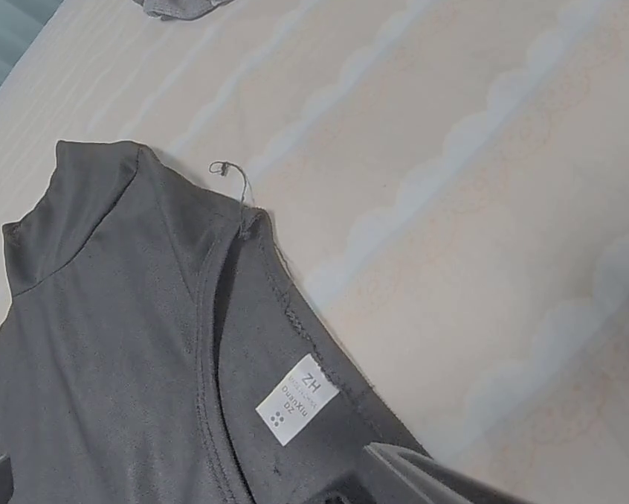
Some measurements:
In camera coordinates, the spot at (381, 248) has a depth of 16.5 cm.
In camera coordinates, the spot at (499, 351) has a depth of 13.2 cm.
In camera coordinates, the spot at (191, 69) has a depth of 28.8 cm.
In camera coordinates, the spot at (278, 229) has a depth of 19.2 cm.
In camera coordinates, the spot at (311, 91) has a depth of 21.7 cm.
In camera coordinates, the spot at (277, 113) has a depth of 22.3 cm.
